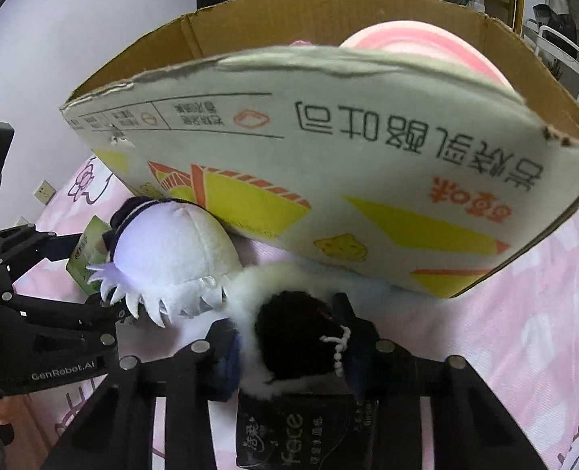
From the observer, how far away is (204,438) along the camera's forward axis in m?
0.044

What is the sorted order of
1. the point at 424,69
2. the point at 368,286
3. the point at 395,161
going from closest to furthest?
1. the point at 424,69
2. the point at 395,161
3. the point at 368,286

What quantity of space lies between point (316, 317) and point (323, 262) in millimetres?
41

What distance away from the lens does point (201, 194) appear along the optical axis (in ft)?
0.370

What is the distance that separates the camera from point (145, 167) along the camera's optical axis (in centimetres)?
11.0

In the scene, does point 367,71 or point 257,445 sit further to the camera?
point 257,445

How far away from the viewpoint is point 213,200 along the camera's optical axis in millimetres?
113

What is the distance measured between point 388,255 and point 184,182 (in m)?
0.095

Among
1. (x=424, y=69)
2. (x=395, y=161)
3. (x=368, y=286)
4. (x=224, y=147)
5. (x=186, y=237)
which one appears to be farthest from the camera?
(x=368, y=286)

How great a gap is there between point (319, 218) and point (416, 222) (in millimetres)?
35

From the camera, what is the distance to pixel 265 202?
0.093 m

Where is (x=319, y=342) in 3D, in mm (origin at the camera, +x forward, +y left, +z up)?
(86, -11, -40)

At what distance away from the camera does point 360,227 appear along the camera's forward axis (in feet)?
0.270

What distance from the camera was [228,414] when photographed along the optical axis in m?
0.101

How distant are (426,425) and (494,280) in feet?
0.292

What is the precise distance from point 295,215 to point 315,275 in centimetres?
4.9

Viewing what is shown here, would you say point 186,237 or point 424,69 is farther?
point 186,237

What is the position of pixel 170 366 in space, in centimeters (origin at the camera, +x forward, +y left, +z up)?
(6.9, 4.1, -4.5)

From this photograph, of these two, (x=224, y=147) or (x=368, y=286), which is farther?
(x=368, y=286)

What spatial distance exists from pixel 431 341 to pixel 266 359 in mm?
82

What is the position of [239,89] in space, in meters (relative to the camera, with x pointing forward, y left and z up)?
(0.048, 0.011, 0.032)

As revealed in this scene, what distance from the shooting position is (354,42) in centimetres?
6.0

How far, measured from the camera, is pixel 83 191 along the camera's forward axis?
9.39 inches
